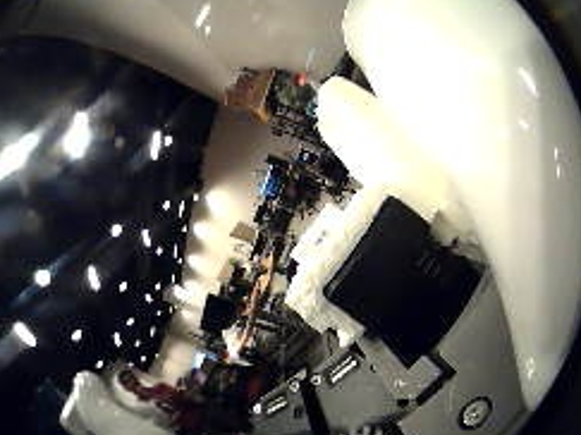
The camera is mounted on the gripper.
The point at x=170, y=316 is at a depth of 5.98 metres.
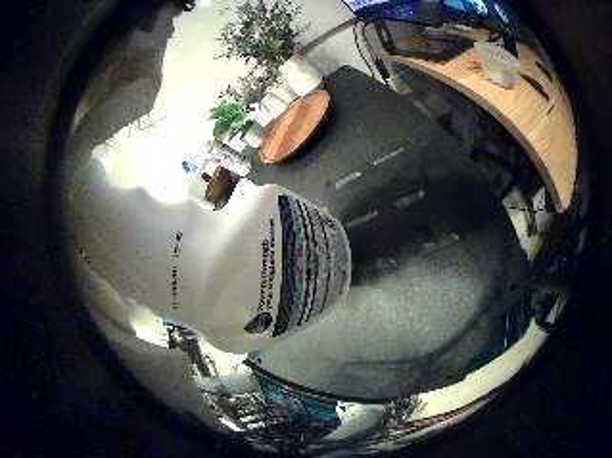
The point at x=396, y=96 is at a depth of 0.17 metres.
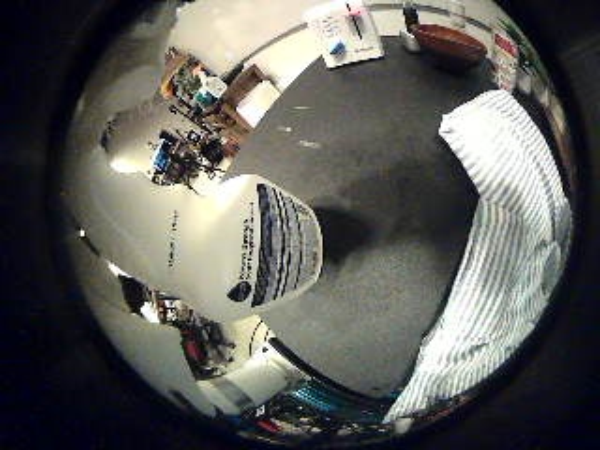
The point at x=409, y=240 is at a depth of 0.13 metres.
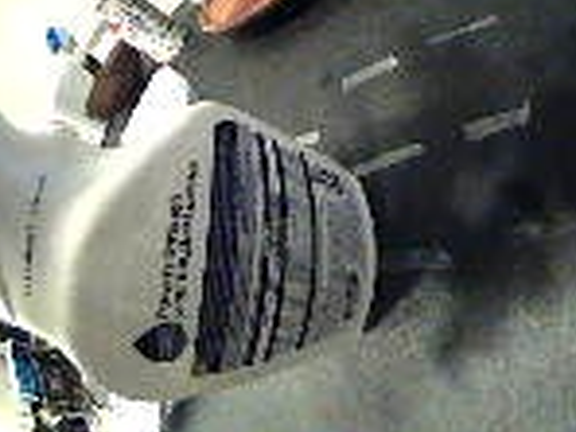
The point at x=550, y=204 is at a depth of 0.10 metres.
